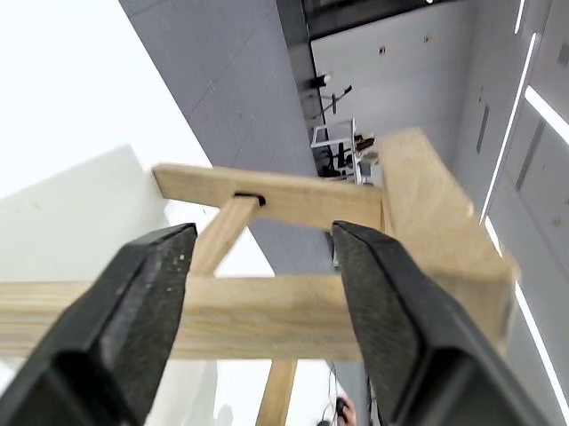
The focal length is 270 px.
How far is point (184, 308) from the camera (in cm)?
9.3
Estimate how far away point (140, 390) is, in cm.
6.3
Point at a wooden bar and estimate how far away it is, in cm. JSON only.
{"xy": [307, 201], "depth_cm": 19.5}
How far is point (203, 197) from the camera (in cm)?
24.0
